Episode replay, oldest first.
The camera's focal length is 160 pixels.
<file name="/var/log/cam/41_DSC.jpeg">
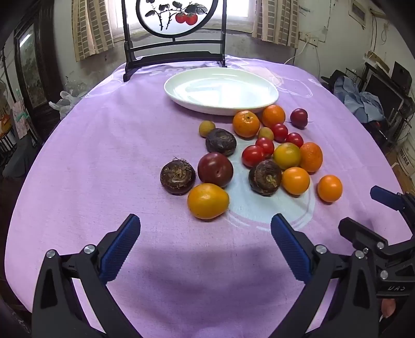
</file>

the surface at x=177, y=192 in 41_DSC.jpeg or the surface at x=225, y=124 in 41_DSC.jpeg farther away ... The surface at x=225, y=124 in 41_DSC.jpeg.
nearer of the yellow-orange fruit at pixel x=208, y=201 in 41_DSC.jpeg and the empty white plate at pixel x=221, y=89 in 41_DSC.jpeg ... The yellow-orange fruit.
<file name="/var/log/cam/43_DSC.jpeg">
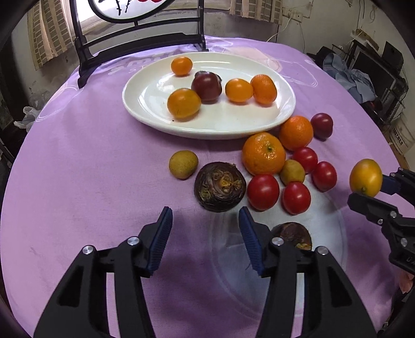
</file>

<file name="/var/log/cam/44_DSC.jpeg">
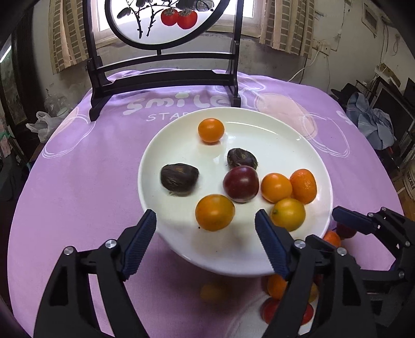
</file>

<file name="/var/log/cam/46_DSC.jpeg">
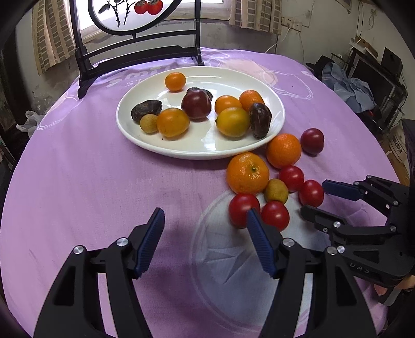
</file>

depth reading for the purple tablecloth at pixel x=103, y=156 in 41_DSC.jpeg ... 22 cm.
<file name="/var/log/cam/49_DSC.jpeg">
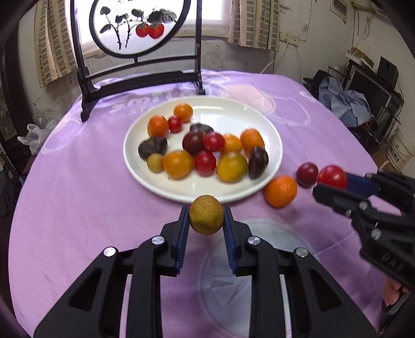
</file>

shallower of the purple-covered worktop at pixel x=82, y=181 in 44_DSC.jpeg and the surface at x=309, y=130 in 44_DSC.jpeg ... The purple-covered worktop at pixel x=82, y=181 in 44_DSC.jpeg.
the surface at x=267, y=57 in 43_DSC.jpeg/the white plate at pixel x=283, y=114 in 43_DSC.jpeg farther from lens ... The surface at x=267, y=57 in 43_DSC.jpeg.
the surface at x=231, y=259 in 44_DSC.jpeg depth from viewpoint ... 14 cm.
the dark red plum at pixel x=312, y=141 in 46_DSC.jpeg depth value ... 18 cm.
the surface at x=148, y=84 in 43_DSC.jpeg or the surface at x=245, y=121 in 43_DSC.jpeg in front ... The surface at x=245, y=121 in 43_DSC.jpeg.
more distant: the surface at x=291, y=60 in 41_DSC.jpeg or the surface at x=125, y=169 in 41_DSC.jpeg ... The surface at x=291, y=60 in 41_DSC.jpeg.
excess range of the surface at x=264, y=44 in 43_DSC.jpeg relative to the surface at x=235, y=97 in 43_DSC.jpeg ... 21 cm.
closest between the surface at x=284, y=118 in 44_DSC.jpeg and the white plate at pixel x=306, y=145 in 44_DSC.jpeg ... The white plate at pixel x=306, y=145 in 44_DSC.jpeg.
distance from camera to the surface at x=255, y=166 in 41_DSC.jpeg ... 18 cm.
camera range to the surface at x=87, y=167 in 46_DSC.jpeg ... 18 cm.
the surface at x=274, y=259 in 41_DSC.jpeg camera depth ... 14 cm.
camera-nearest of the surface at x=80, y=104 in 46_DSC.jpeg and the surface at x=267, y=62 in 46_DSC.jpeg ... The surface at x=80, y=104 in 46_DSC.jpeg.
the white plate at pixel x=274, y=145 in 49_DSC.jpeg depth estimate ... 24 cm.
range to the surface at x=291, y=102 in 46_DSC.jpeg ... 28 cm.
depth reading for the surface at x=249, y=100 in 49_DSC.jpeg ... 38 cm.
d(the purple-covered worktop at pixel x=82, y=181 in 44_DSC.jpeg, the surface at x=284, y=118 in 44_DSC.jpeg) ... 40 cm.
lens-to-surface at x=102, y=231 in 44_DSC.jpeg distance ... 16 cm.
